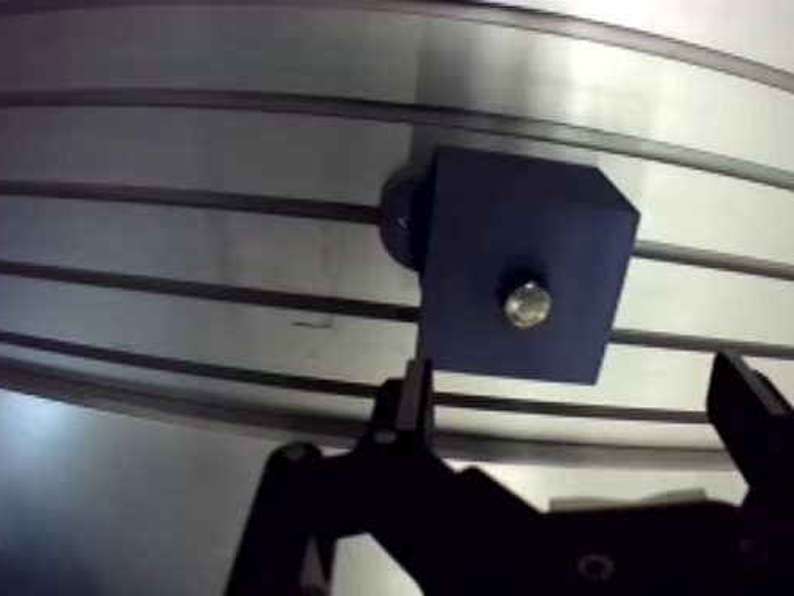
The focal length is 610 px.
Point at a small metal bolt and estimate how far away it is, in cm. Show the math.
Location: (528, 303)
Edge pixels: (511, 322), (544, 288)
Apparent size = √((544 - 511)² + (322 - 288)²) = 47 px
Actual size ≈ 1.7 cm
Distance from the camera = focal length · actual size / apparent size = 610 · 1.7 / 47 = 22.1 cm
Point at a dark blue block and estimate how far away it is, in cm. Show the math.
Location: (531, 216)
Edge pixels: (426, 255), (622, 281)
Apparent size = √((622 - 426)² + (281 - 255)²) = 198 px
Actual size ≈ 7.4 cm
Distance from the camera = focal length · actual size / apparent size = 610 · 7.4 / 198 = 22.8 cm
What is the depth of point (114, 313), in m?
0.300
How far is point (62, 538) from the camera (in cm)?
36.9
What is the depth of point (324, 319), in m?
0.306
